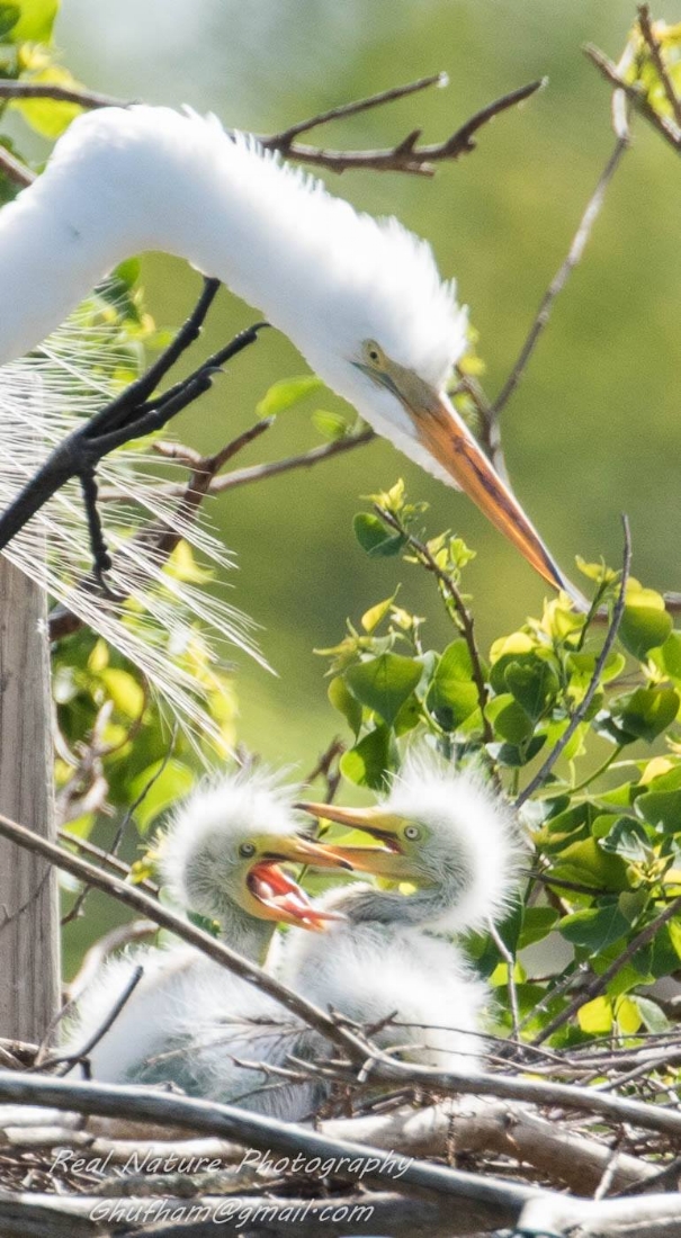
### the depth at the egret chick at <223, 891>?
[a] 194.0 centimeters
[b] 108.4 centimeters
b

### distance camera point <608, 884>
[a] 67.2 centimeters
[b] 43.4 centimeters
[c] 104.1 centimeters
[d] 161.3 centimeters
c

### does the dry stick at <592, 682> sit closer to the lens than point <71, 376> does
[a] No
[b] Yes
b

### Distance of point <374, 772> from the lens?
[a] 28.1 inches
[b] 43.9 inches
b

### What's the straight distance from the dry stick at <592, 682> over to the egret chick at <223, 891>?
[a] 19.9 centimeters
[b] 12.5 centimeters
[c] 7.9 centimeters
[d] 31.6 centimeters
a

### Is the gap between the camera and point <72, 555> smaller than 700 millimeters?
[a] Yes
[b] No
b

